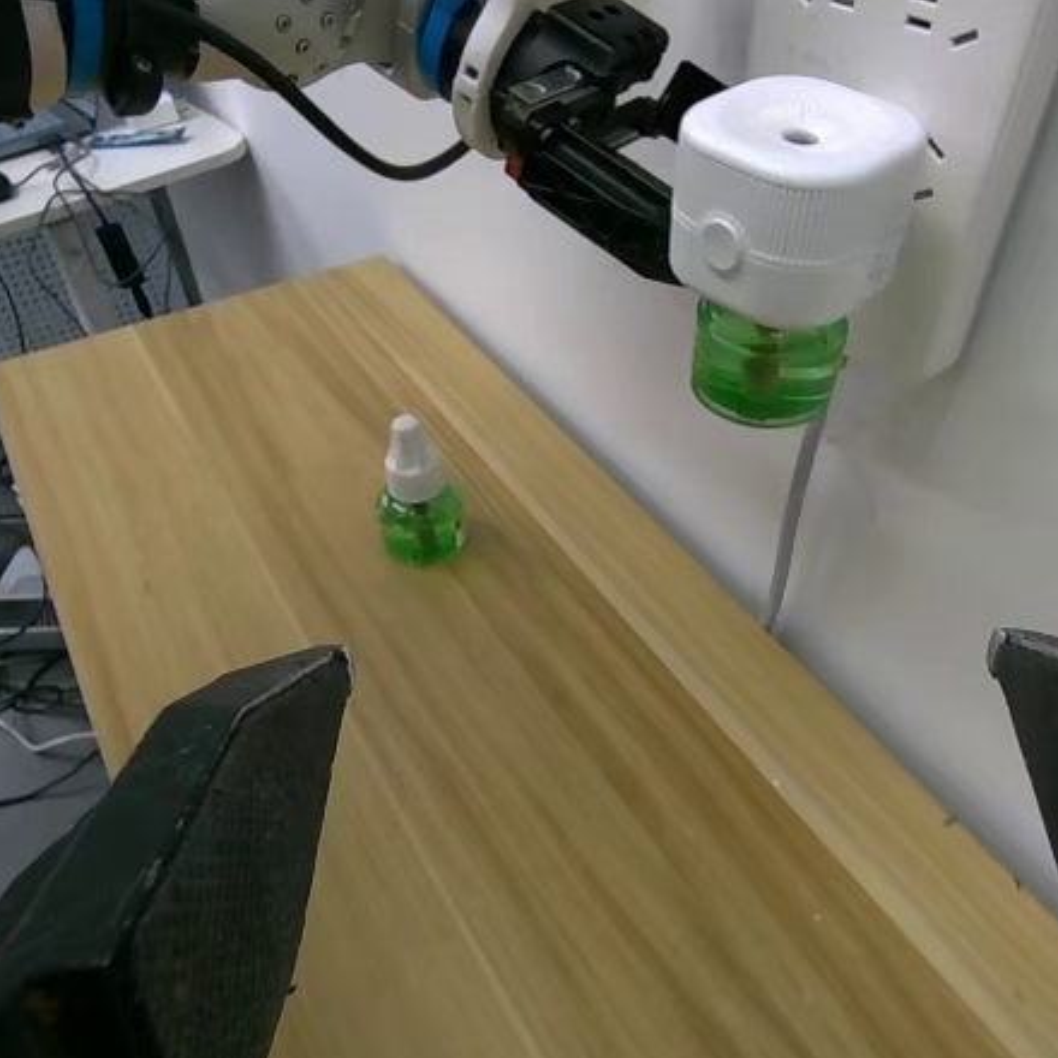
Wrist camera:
- How wide do my fingers need to spread to hold the white cap at (797, 167)? A rough figure will do.
- 0.06 m
- Is it the white cap at (797, 167) or the green bottle at (765, 376) that's farther from the camera?
- the green bottle
